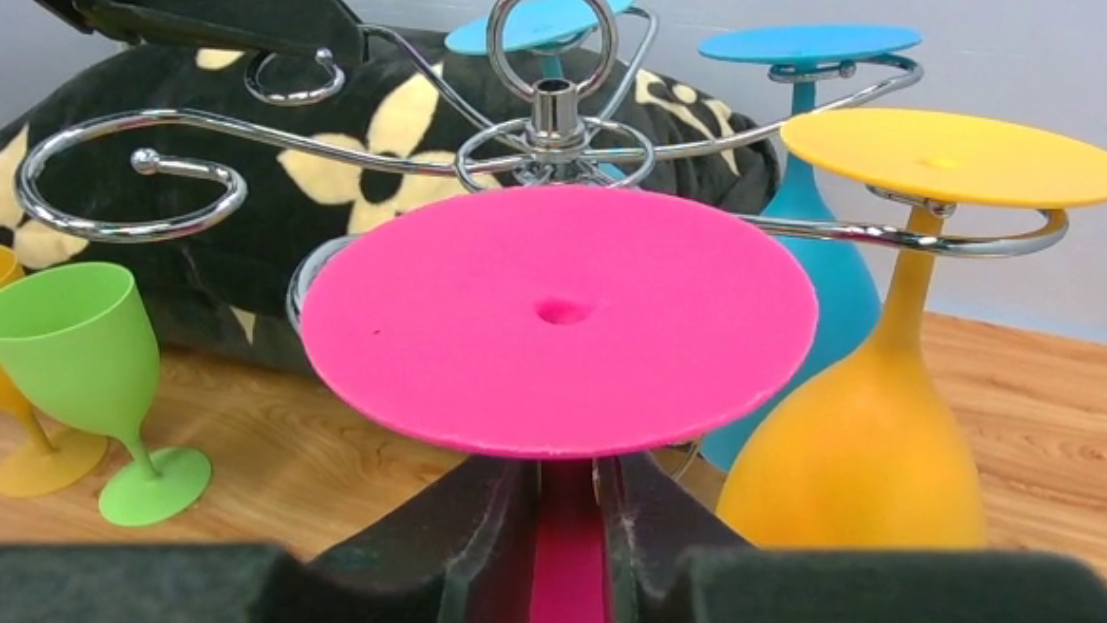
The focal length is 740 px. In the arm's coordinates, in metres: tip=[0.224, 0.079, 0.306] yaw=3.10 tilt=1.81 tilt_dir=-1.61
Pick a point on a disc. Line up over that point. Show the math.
Disc: pixel (538, 321)
Where the gripper would land: (570, 422)
Offset right in the picture ≈ -0.002 m
Offset up in the picture ≈ -0.022 m (measured in the arm's xy plane; from this camera angle, the point appears above the landing spot)
Picture right, in the arm's axes = (cos(yaw), sin(yaw)) = (cos(3.10), sin(3.10)) = (-0.999, 0.042)
Picture up, in the arm's axes = (-sin(yaw), cos(yaw)) = (-0.042, -0.999)
Move = offset right · picture right + offset up · picture up = -0.002 · (-0.999, 0.042) + (-0.022) · (-0.042, -0.999) = (0.003, 0.022) m
Target = tip + move = (0.224, 0.079) + (0.003, 0.022) = (0.227, 0.101) m
Distance to move = √(0.003² + 0.022²) = 0.022 m
Lined up already (within 0.02 m)? 0.022 ≥ 0.02, so no
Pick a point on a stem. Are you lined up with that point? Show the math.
Stem: pixel (900, 321)
Where the gripper would land: (570, 422)
Offset right in the picture ≈ 0.084 m
Offset up in the picture ≈ 0.047 m
Picture right, in the arm's axes = (cos(yaw), sin(yaw)) = (cos(3.10), sin(3.10)) = (-0.999, 0.042)
Picture up, in the arm's axes = (-sin(yaw), cos(yaw)) = (-0.042, -0.999)
Move = offset right · picture right + offset up · picture up = 0.084 · (-0.999, 0.042) + 0.047 · (-0.042, -0.999) = (-0.086, -0.043) m
Target = tip + move = (0.224, 0.079) + (-0.086, -0.043) = (0.138, 0.036) m
Distance to move = √((-0.086)² + (-0.043)²) = 0.096 m
Lined up (within 0.02 m)? 0.096 ≥ 0.02, so no
